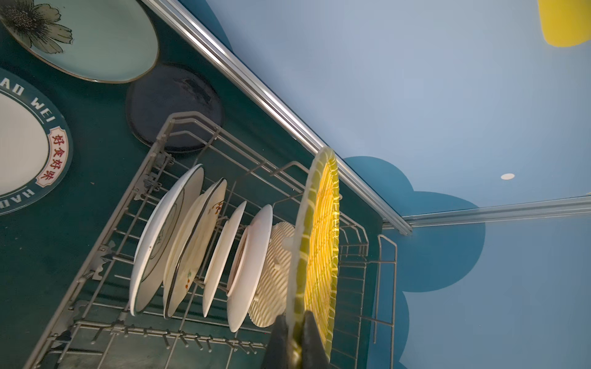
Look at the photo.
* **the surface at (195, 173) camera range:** 26.0 centimeters.
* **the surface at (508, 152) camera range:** 46.5 centimeters.
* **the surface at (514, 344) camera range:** 52.7 centimeters.
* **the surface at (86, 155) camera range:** 33.6 centimeters.
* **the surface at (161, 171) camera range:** 37.8 centimeters.
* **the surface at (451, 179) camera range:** 59.1 centimeters.
